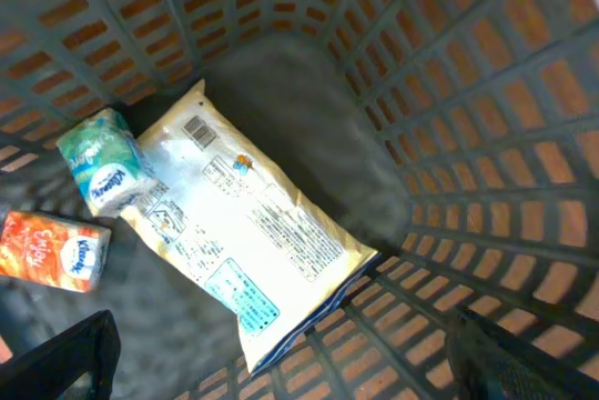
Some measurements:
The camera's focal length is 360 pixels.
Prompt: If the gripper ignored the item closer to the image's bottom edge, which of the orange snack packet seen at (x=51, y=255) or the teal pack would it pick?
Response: the teal pack

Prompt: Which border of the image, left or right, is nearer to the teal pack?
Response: left

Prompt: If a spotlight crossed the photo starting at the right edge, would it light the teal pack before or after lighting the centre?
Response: after

